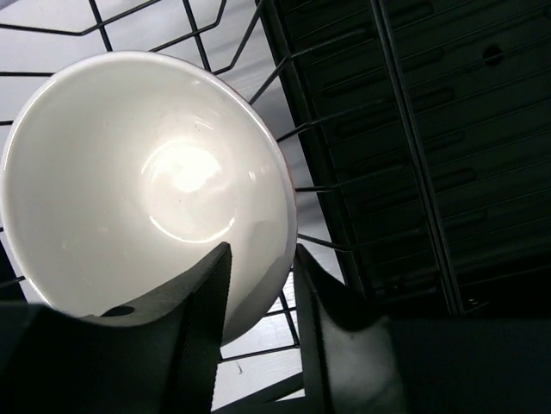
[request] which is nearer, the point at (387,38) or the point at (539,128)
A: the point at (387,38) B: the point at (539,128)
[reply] A
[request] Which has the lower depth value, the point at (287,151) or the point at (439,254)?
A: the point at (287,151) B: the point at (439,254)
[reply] B
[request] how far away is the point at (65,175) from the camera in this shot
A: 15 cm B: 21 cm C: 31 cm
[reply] A
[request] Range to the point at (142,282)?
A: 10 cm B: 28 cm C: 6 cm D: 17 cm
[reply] D
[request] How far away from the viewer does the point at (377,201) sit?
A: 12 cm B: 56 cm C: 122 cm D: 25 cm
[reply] D
